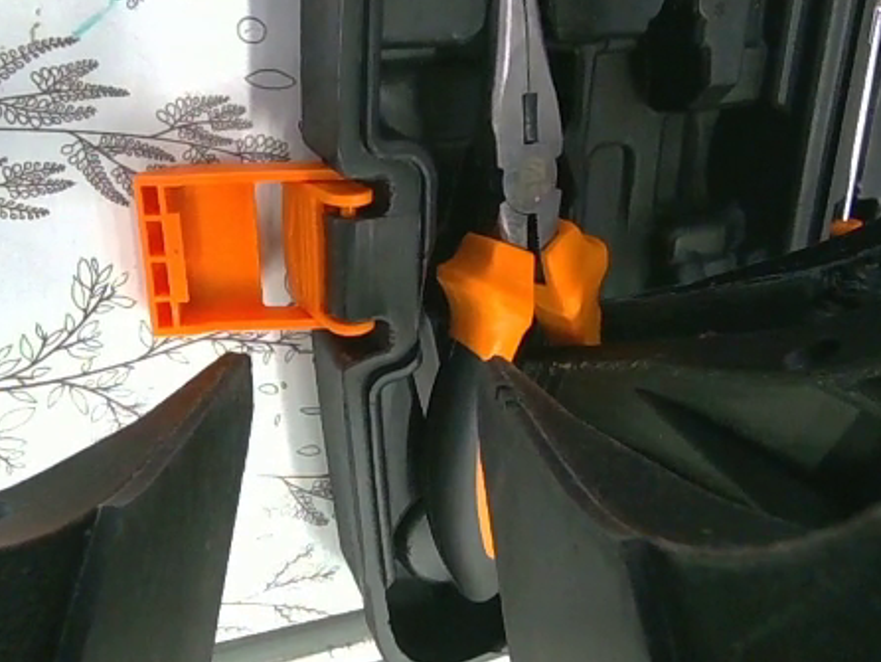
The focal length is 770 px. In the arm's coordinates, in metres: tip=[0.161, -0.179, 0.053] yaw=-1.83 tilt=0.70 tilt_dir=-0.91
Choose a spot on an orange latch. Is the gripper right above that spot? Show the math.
Orange latch: at (198, 208)
Going straight down, the gripper lands at: (309, 325)
Offset right in the image ≈ -0.019 m
Offset up in the image ≈ 0.026 m
Image right, in the arm's axes = (cos(yaw), sin(yaw)) = (cos(-1.83), sin(-1.83)) = (-0.256, -0.967)
Image up, in the arm's axes = (-sin(yaw), cos(yaw)) = (0.967, -0.256)
Move = offset right × image right + offset up × image up = -0.019 × (-0.256, -0.967) + 0.026 × (0.967, -0.256) = (0.030, 0.012) m
Target = tip + move = (0.161, -0.179) + (0.030, 0.012) = (0.191, -0.167) m
Length of the move = √(0.030² + 0.012²) = 0.032 m
Lined up (within 0.02 m)? 0.032 ≥ 0.02, so no
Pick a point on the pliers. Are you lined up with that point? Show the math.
Pliers: at (540, 271)
Going straight down, the gripper lands at: (309, 325)
Offset right in the image ≈ 0.050 m
Offset up in the image ≈ 0.010 m
Image right, in the arm's axes = (cos(yaw), sin(yaw)) = (cos(-1.83), sin(-1.83)) = (-0.256, -0.967)
Image up, in the arm's axes = (-sin(yaw), cos(yaw)) = (0.967, -0.256)
Move = offset right × image right + offset up × image up = 0.050 × (-0.256, -0.967) + 0.010 × (0.967, -0.256) = (-0.003, -0.051) m
Target = tip + move = (0.161, -0.179) + (-0.003, -0.051) = (0.158, -0.230) m
Length of the move = √((-0.003)² + (-0.051)²) = 0.051 m
Lined up (within 0.02 m)? 0.051 ≥ 0.02, so no
